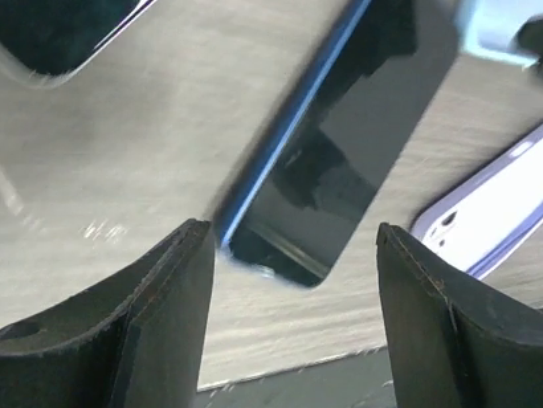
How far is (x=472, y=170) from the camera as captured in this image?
0.31m

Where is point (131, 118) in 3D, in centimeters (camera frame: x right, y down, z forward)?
(-4.7, -2.9, 17.7)

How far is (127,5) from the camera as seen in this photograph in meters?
0.15

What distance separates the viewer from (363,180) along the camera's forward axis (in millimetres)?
247

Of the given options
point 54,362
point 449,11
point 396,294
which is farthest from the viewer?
point 449,11

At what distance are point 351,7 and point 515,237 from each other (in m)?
0.23

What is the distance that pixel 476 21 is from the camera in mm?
252

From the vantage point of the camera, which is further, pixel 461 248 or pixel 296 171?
pixel 461 248

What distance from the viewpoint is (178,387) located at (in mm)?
110

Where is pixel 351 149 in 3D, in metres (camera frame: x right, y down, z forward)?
(0.036, -0.025, 0.233)

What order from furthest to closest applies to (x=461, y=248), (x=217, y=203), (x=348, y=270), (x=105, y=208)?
(x=461, y=248)
(x=348, y=270)
(x=217, y=203)
(x=105, y=208)

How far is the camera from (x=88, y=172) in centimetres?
17.7

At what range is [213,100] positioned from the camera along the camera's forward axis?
19.2 centimetres

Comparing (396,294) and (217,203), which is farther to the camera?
(217,203)

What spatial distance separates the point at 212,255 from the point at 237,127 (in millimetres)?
68

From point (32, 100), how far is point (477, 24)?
211mm

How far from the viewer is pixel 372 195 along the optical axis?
0.26 m

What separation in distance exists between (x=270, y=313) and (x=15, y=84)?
15.6cm

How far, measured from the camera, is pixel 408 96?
242 millimetres

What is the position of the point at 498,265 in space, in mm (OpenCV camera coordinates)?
(170, 46, 382)

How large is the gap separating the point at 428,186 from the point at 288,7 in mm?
143

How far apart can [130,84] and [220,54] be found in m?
0.03
